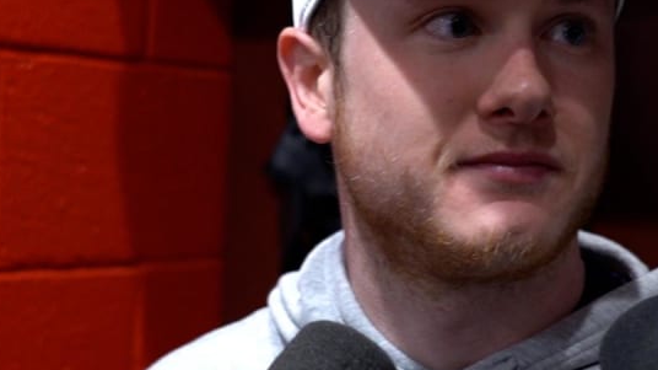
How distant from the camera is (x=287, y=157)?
6.64 feet

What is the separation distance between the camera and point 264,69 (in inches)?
87.9

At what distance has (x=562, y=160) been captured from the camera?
1.14m

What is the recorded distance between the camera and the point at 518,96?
1.12m

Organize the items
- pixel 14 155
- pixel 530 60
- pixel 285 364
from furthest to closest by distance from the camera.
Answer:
1. pixel 14 155
2. pixel 530 60
3. pixel 285 364

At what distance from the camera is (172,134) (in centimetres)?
216

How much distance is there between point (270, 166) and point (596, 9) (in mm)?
933

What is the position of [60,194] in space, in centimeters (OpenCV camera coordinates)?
(-38, 1, 199)

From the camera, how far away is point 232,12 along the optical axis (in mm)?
2261

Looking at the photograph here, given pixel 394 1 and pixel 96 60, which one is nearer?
pixel 394 1

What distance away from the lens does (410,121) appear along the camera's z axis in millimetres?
1177

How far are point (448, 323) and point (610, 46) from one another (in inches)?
11.1

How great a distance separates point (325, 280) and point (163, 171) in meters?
0.87

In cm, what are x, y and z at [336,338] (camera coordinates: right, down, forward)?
(1, 10, 92)

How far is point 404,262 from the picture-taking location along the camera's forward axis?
1210mm

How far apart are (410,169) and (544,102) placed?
0.42ft

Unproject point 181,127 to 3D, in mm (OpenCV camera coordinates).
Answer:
(-228, -89, 2179)

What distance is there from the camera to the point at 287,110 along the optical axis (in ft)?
7.22

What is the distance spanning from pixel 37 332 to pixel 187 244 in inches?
13.0

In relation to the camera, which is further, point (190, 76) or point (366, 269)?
point (190, 76)

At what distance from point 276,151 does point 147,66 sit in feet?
0.80

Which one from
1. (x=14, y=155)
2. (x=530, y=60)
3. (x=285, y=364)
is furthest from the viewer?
(x=14, y=155)

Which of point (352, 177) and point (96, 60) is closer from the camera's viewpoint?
point (352, 177)
